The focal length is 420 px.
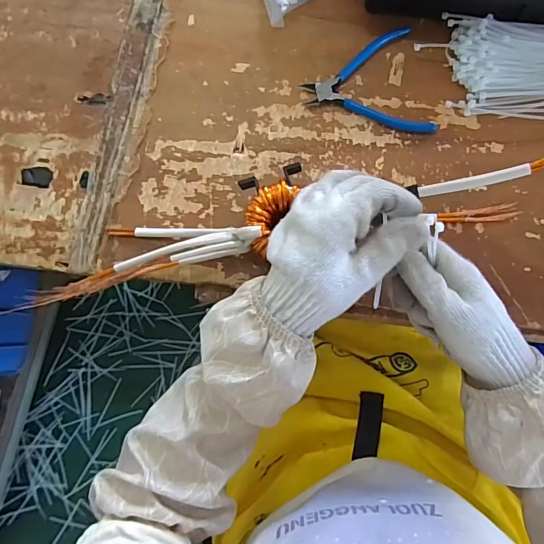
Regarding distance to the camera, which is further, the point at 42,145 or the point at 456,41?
the point at 42,145

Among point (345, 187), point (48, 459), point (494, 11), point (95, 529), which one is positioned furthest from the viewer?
point (48, 459)

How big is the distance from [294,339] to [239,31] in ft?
1.243

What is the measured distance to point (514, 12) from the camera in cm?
38.4

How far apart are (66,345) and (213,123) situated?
98.1cm

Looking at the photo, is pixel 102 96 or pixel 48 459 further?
pixel 48 459

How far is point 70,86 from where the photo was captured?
494 millimetres

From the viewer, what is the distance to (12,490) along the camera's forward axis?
1.218m

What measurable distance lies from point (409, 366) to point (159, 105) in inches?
15.77

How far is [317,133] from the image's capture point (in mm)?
441

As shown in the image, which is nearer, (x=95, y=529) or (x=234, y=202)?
(x=95, y=529)

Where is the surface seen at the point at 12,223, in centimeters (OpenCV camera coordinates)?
(-26.6, -5.5, 47.9)

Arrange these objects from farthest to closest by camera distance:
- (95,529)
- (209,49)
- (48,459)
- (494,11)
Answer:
(48,459), (209,49), (494,11), (95,529)

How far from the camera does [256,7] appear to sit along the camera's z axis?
0.473 meters

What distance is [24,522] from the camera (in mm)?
1226

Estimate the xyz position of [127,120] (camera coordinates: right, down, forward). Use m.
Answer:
(-0.158, -0.172, 0.476)

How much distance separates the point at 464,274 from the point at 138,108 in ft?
1.281

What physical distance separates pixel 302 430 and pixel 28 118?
462 mm

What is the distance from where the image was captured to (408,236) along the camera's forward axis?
278mm

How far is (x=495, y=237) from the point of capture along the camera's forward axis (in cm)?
39.7

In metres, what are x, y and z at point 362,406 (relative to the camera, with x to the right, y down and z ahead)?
(0.097, 0.136, 0.442)

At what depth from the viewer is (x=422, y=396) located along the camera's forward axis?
0.443 m

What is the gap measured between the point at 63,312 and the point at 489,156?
1164mm
